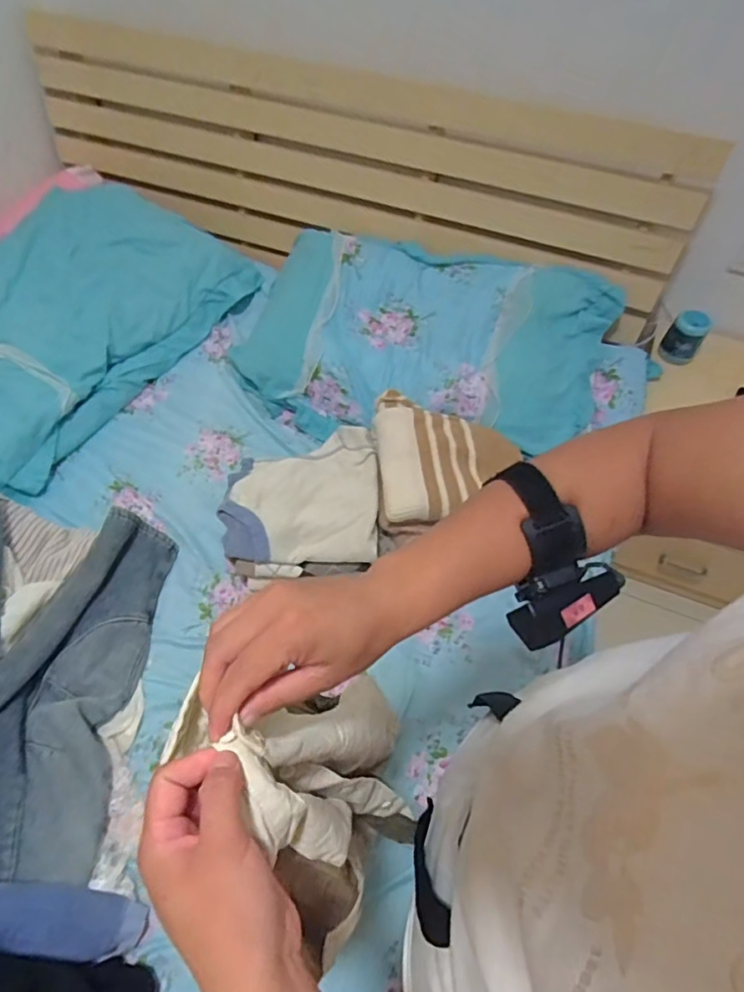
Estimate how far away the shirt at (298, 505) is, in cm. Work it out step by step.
Edges: (220, 505), (378, 504)
Physical span ≈ 25.8 cm
Apparent span = √((378 − 220)² + (505 − 504)²) = 158 px
Focal length ≈ 570 px
Distance = focal length × physical span / apparent span = 570 × 25.8 / 158 = 93.1 cm
